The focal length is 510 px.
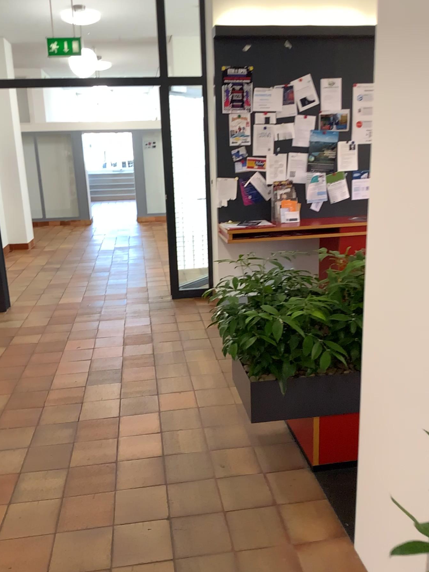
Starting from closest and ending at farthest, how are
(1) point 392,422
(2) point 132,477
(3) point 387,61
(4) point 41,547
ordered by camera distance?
(3) point 387,61
(1) point 392,422
(4) point 41,547
(2) point 132,477

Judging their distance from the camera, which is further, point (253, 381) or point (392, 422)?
point (253, 381)

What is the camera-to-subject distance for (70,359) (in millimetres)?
4124

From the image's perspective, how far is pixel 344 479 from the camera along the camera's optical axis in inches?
99.6

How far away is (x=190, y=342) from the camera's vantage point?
4.47 meters

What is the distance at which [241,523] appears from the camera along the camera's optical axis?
229 cm

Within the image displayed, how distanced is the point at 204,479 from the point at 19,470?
985 mm

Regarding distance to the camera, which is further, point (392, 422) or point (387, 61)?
point (392, 422)

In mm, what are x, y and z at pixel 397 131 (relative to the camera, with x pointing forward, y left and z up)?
(1518, -545, 462)

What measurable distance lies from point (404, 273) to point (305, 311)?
83 cm

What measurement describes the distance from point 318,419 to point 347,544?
0.59 metres

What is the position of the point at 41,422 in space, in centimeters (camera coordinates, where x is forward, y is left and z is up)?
(318, 108, -85)

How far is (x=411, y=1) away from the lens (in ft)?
4.70

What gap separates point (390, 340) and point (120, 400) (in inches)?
87.3

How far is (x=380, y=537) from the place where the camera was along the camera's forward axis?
1893mm

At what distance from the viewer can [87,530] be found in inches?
89.2

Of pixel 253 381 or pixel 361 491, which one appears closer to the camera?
pixel 361 491

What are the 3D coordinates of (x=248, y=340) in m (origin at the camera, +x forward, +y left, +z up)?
(2.40, -0.16, -0.25)

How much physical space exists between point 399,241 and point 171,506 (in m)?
1.63

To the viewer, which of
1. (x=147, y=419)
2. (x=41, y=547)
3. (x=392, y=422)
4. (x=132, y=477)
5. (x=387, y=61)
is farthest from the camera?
(x=147, y=419)

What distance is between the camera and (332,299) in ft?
8.14

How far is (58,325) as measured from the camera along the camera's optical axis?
489 centimetres

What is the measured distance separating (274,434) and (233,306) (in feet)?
3.06
